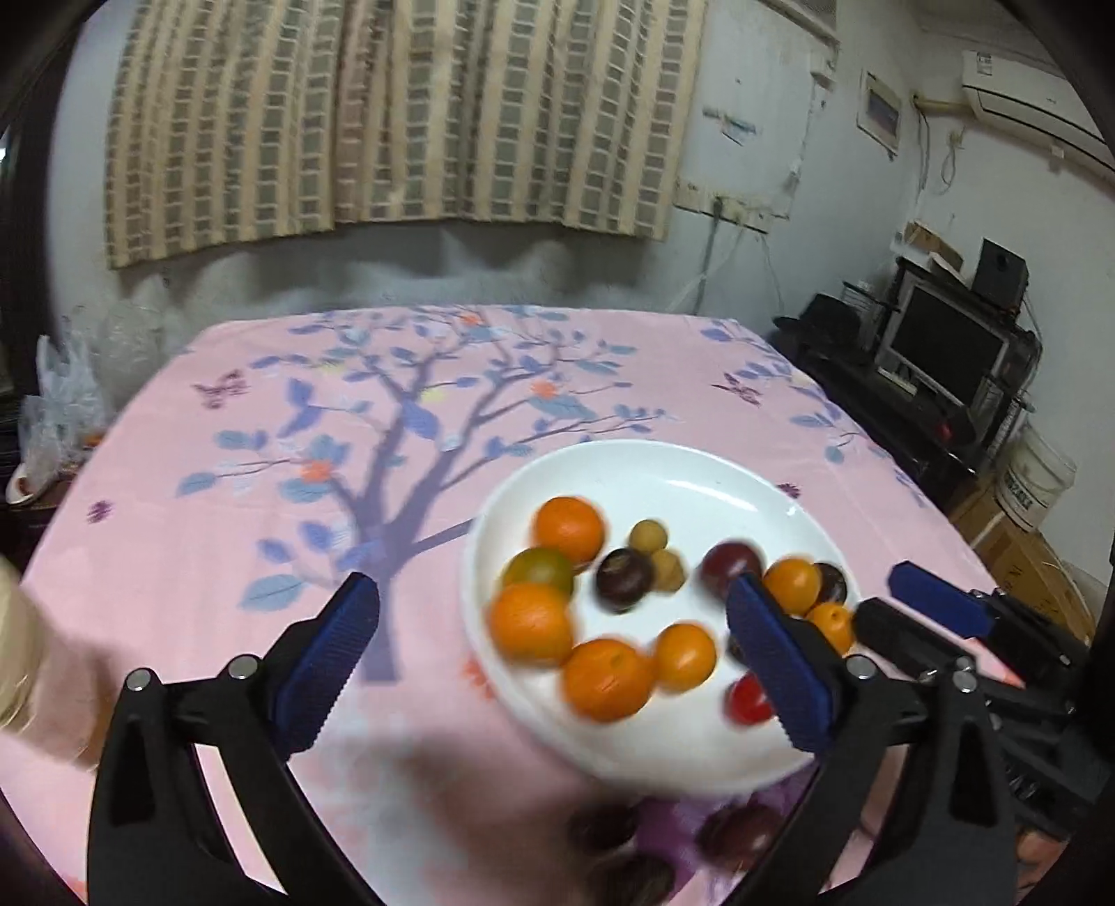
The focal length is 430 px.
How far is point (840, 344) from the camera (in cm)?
101.5
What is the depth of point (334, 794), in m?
0.132
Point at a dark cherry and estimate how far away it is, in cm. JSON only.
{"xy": [834, 583], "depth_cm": 23.0}
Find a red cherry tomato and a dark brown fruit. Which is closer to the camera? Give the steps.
Red cherry tomato: at (745, 706), depth ≈ 17.2 cm
Dark brown fruit: at (625, 573), depth ≈ 22.4 cm
Compare the depths: 17.2 < 22.4
Closer to the camera: red cherry tomato
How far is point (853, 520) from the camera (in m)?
0.325
